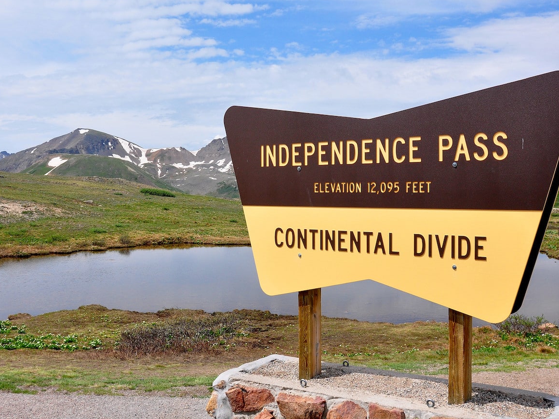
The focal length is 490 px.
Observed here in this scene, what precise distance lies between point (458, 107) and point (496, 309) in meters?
2.26

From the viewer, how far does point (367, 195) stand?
631 centimetres

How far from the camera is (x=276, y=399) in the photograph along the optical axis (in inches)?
250

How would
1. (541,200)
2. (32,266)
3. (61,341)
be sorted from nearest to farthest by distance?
1. (541,200)
2. (61,341)
3. (32,266)

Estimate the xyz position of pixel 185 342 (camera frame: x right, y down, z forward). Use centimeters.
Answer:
(-283, 399, 1461)

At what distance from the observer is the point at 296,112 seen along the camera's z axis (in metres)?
6.96

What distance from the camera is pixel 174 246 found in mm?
42546

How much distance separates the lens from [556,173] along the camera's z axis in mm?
5014

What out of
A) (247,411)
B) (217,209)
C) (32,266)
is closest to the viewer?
(247,411)

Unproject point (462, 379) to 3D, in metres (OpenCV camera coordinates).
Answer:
(2.06, 1.91, 5.67)

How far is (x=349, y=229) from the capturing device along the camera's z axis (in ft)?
21.3

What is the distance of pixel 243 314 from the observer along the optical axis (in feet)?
63.8

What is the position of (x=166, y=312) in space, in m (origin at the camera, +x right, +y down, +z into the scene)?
(-4.63, 4.24, 19.85)

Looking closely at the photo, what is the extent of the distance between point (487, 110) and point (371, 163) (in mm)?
1496

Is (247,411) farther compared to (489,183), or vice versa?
(247,411)

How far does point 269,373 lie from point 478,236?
11.2ft

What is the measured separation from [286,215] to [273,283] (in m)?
1.04

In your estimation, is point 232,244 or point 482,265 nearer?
point 482,265

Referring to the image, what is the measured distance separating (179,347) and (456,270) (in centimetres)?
1027

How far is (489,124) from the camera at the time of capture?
538cm

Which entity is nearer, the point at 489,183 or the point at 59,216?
the point at 489,183

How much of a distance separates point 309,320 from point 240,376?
3.95 feet

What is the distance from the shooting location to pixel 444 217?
18.8 feet
